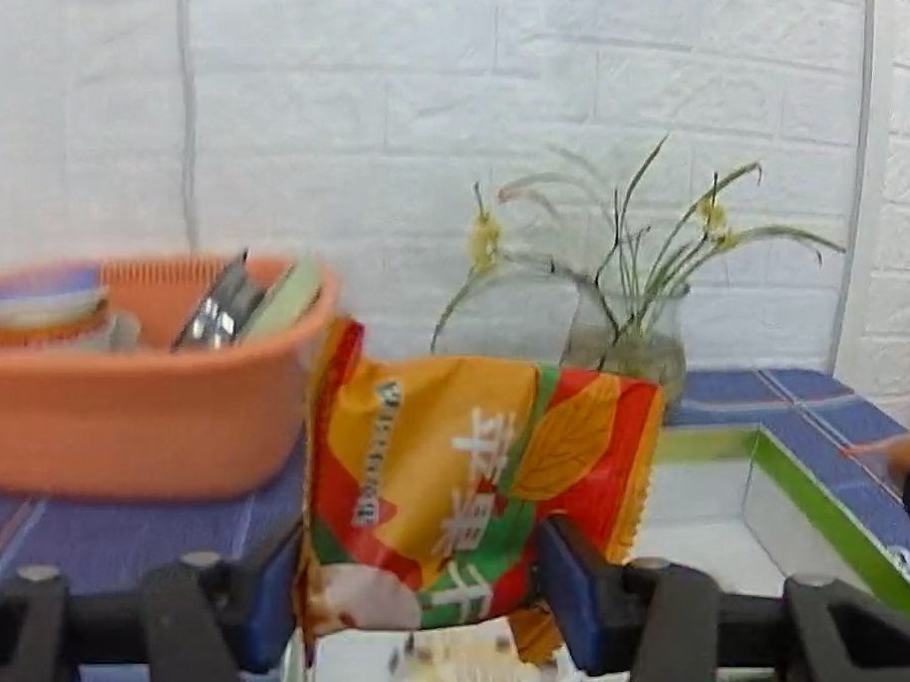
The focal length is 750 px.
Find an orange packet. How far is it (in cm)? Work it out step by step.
Pixel: (473, 483)
Edges: (442, 627), (497, 358)
Size in the image = √((497 - 442)² + (627 - 358)²) = 275 px
Actual size ≈ 5.4 cm
Depth = focal length · actual size / size in the image = 750 · 5.4 / 275 = 14.7 cm
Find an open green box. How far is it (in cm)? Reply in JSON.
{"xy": [839, 519], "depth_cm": 35.4}
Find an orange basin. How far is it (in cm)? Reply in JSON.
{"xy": [111, 413], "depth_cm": 42.9}
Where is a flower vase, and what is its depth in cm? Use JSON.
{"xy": [628, 343], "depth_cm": 59.8}
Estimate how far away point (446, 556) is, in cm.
14.0
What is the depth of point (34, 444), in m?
0.44
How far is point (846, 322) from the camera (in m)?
0.74
